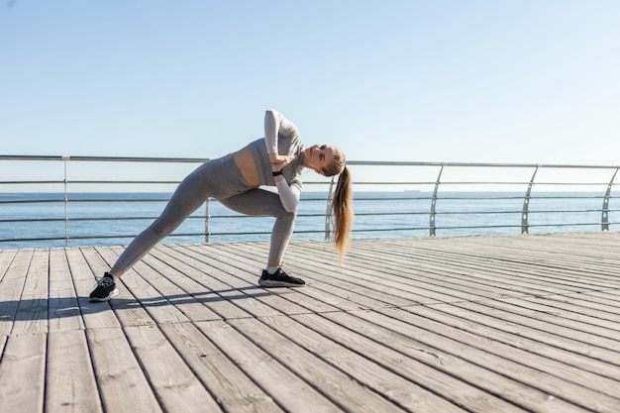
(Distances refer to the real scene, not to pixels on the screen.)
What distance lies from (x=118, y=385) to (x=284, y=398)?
18.6 inches

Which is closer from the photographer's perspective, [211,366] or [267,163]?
[211,366]

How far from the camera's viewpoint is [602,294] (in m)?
3.31

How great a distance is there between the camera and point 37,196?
78.5m

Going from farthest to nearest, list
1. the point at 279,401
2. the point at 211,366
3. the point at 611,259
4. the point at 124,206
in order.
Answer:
the point at 124,206, the point at 611,259, the point at 211,366, the point at 279,401

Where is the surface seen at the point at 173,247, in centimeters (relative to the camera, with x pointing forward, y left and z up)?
(599, 132, -39)

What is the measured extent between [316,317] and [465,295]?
985 mm

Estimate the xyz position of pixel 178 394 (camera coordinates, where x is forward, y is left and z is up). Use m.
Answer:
(1.63, 0.35, -0.50)

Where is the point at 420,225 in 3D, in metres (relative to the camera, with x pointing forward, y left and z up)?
(41.12, -7.37, -1.26)

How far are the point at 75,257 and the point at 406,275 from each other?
9.09 ft

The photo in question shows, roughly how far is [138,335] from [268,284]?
124 cm

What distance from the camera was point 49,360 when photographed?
77.4 inches

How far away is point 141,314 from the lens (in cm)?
271

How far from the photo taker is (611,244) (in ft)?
21.3

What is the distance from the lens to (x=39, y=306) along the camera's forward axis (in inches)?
114

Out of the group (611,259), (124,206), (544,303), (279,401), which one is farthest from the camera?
(124,206)

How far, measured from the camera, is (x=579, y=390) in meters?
1.70

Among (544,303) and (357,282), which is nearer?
(544,303)

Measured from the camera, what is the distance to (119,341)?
2.21 metres

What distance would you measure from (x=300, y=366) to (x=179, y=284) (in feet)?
5.98

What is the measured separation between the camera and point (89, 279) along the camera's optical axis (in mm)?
3781

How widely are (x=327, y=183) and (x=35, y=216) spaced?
4544 centimetres

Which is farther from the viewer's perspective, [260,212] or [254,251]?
[254,251]
